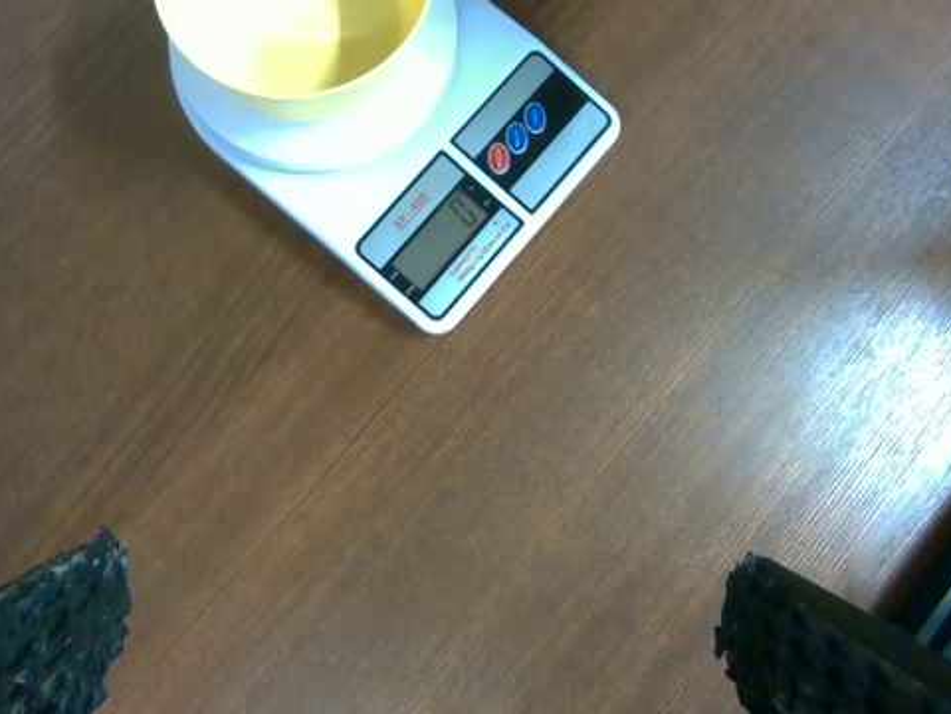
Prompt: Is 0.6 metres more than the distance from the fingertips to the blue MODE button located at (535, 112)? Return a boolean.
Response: true

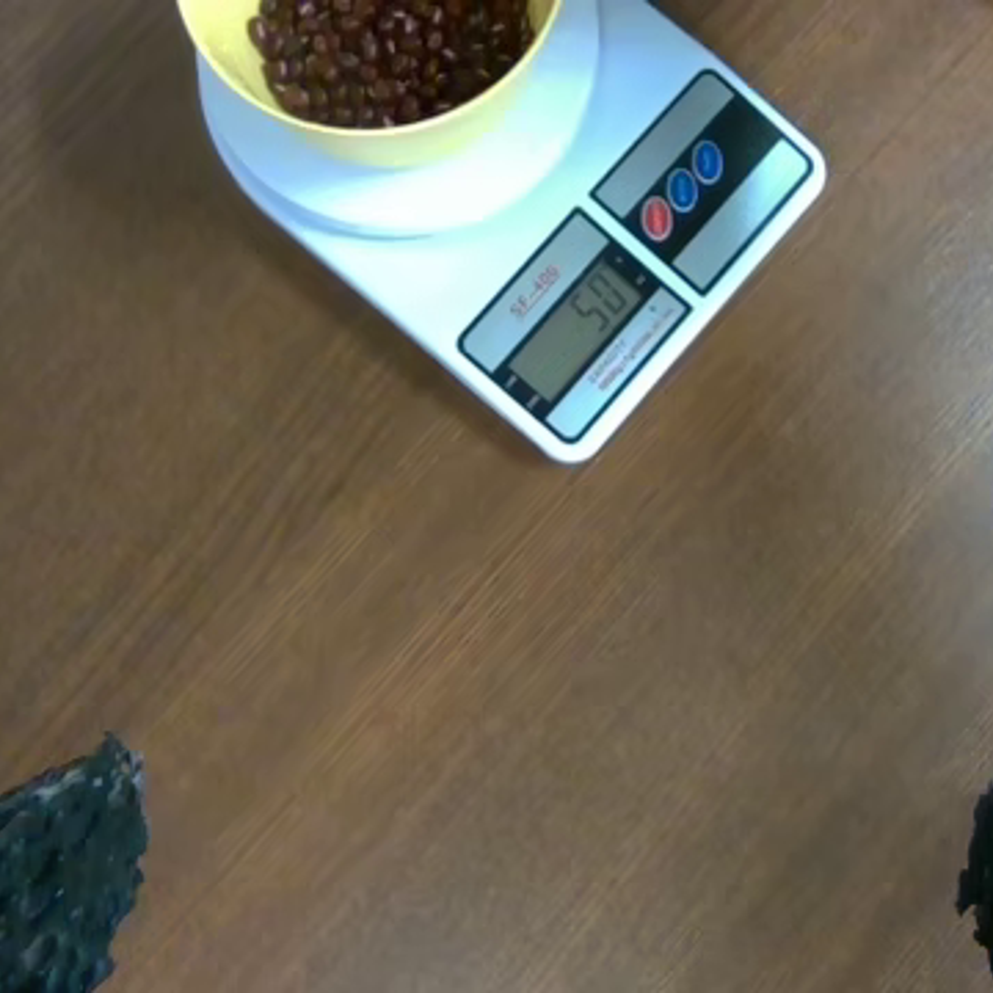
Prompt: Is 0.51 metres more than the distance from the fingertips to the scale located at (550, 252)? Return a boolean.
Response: true

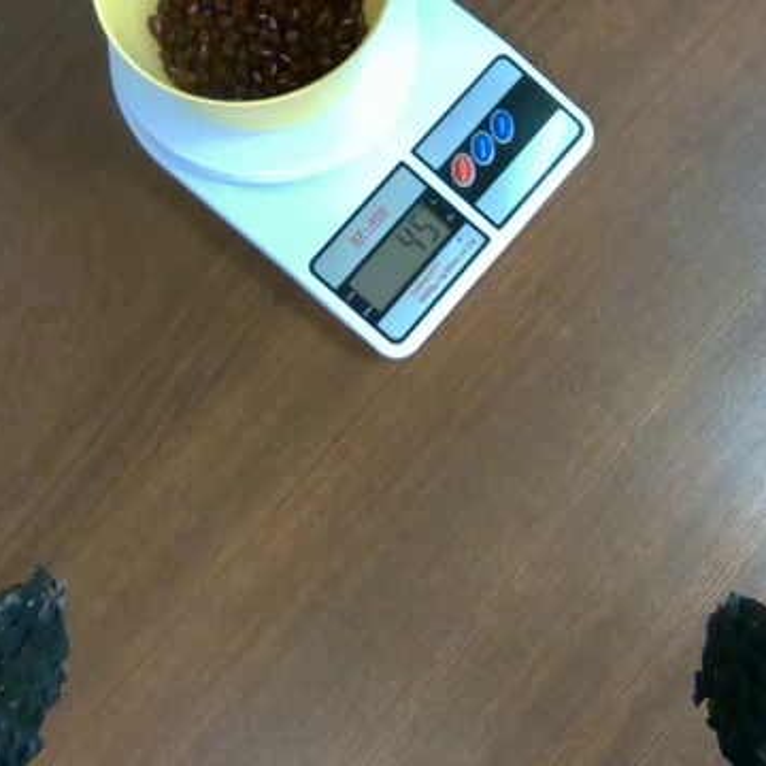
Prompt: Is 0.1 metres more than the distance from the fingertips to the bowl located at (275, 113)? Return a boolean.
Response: false

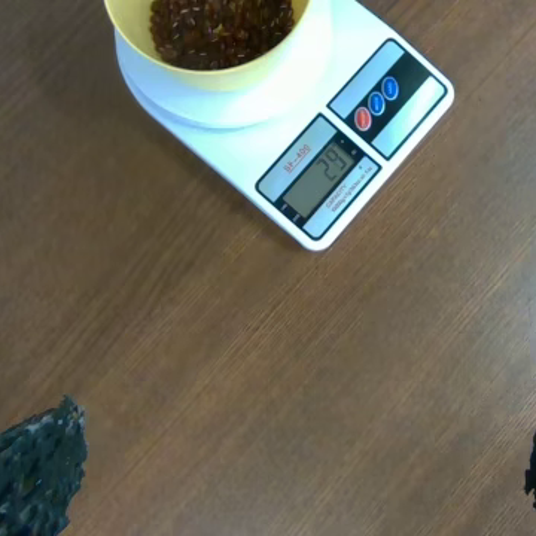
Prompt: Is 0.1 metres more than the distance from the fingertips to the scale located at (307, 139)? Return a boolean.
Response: false

